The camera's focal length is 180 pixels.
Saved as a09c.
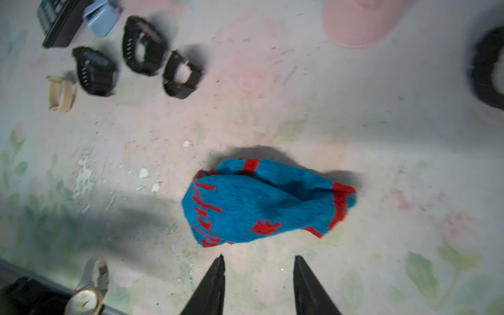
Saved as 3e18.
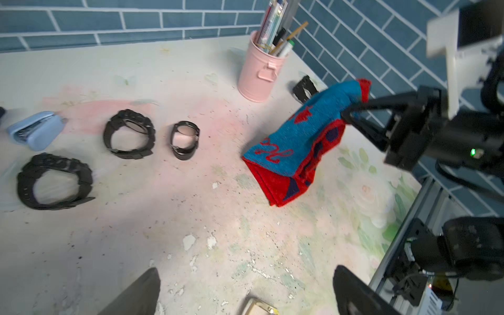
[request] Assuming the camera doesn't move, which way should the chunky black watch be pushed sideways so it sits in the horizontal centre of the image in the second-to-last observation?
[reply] Right.
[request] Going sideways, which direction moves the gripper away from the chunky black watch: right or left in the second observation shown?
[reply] Right.
